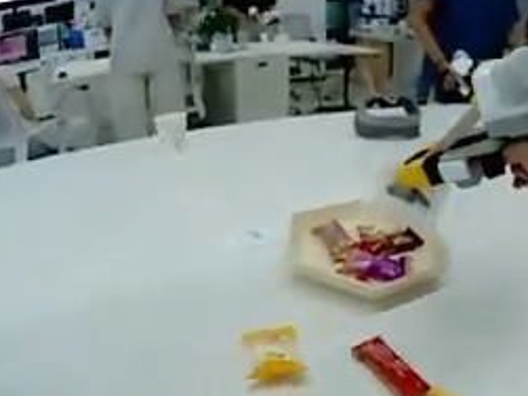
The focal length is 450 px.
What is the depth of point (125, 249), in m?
0.58
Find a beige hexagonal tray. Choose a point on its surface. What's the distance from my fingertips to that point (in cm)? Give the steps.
Where the fingertips would meet: at (295, 394), depth ≈ 12.4 cm
Beige hexagonal tray: at (308, 258), depth ≈ 56.0 cm
Forward = object depth - fingertip depth = 56.0 - 12.4 = 43.6 cm
Right of the fingertips ≈ 0.7 cm
Down from the fingertips ≈ -0.6 cm
Straight-line distance = √(forward² + right² + down²) = √(43.6² + 0.7² + (-0.6)²) = 43.6 cm
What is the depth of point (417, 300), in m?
0.49
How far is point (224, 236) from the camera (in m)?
0.62
